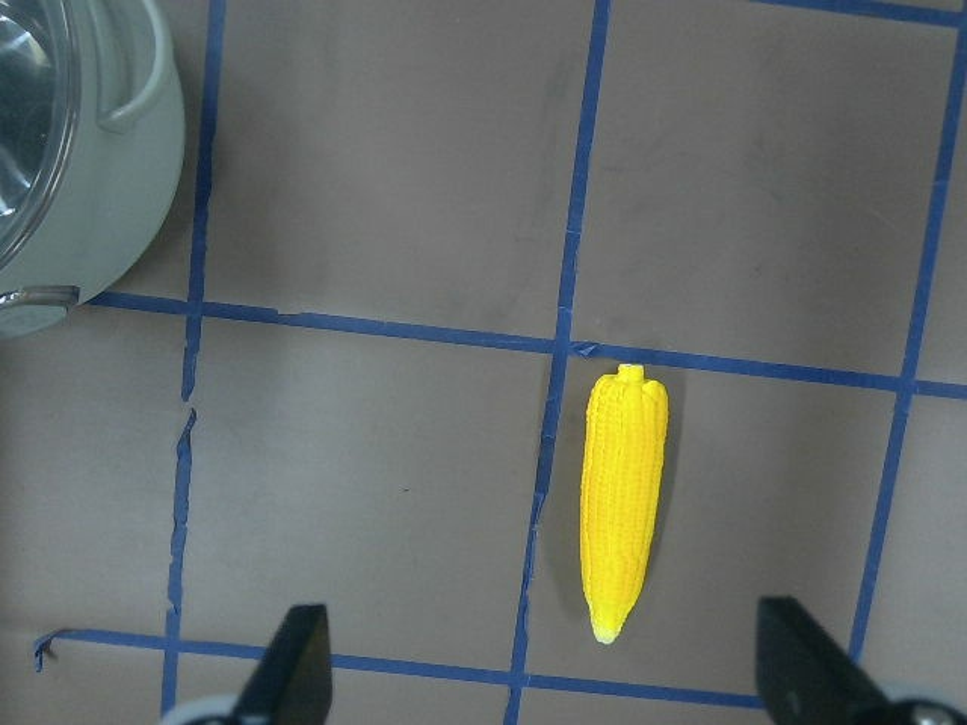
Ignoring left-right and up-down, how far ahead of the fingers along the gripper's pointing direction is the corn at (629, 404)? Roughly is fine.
It's 27 cm.

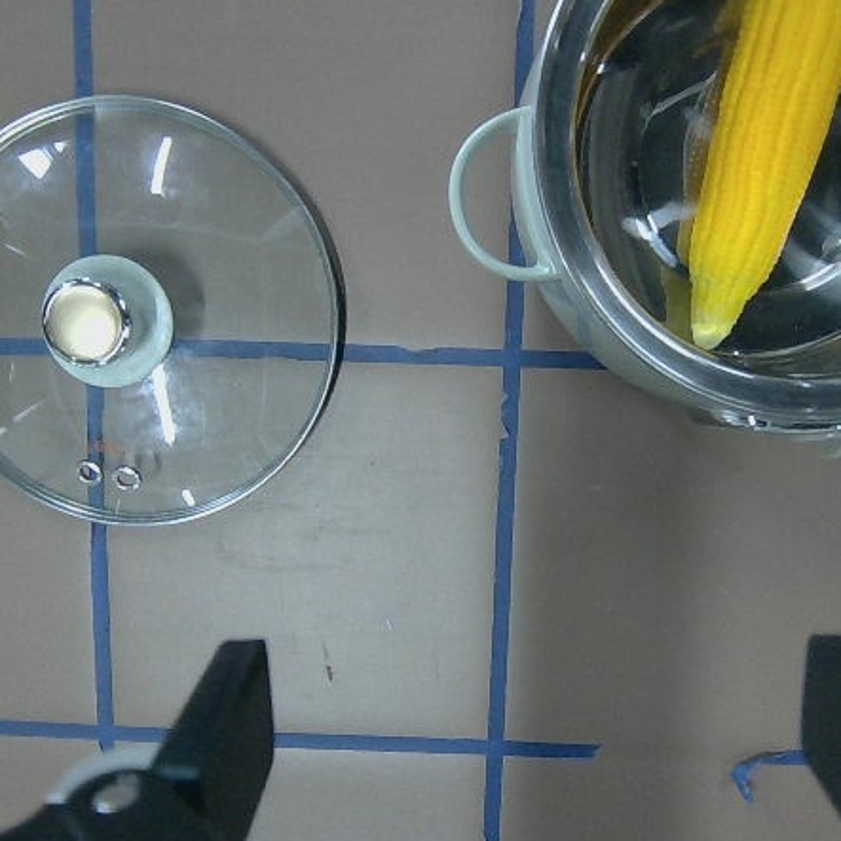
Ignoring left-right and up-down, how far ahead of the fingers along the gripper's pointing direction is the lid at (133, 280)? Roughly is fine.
It's 31 cm.

